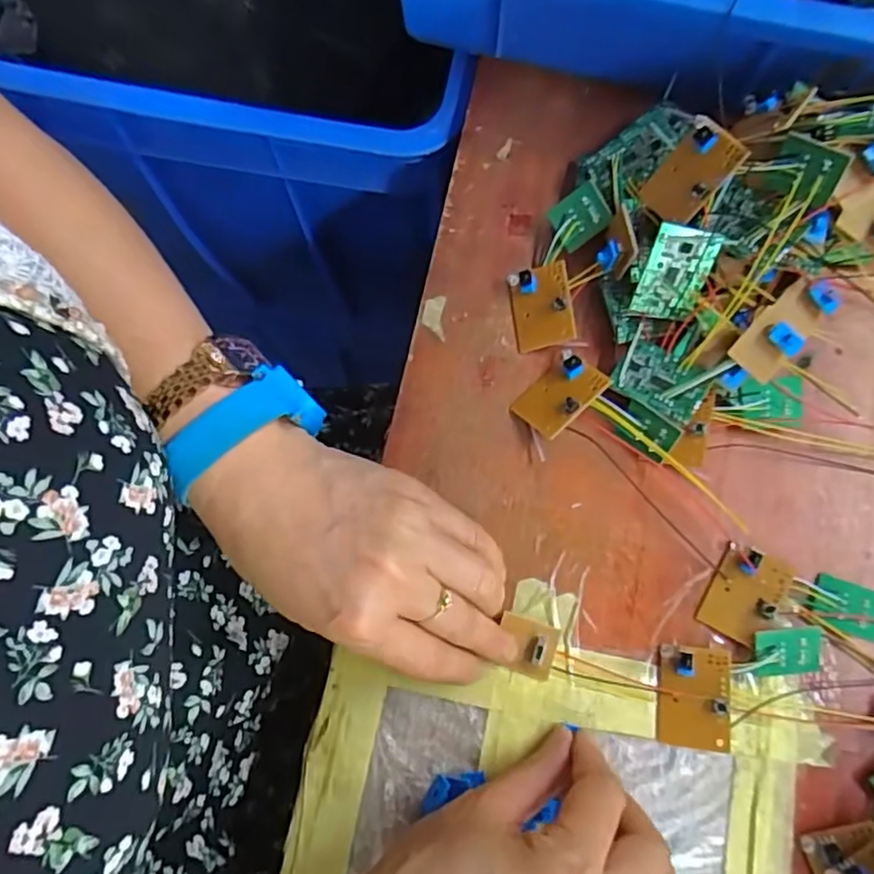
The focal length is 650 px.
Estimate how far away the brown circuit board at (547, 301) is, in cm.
34.4
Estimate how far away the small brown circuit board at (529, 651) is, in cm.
30.7
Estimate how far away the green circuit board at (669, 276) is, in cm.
31.9
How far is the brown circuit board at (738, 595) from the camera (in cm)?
31.3
